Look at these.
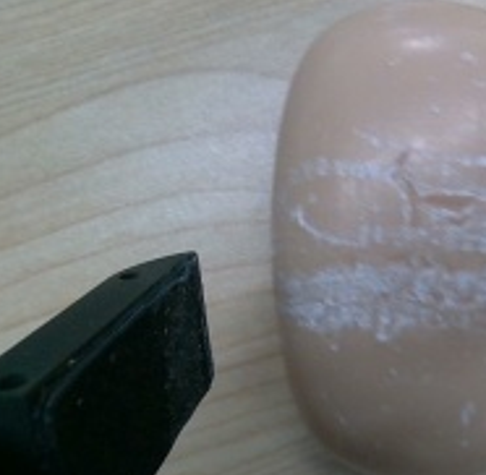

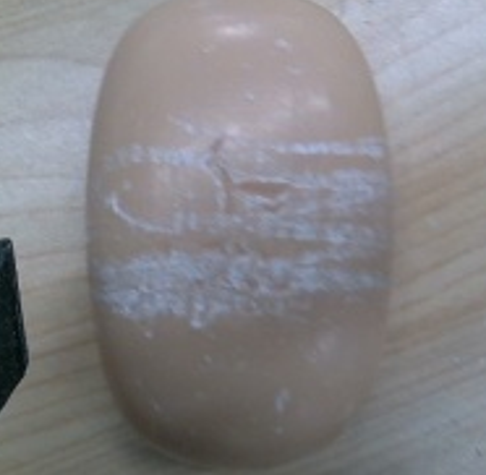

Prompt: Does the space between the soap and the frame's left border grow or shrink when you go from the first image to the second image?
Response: shrink

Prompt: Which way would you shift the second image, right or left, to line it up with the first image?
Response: right

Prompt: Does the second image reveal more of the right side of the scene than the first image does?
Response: yes

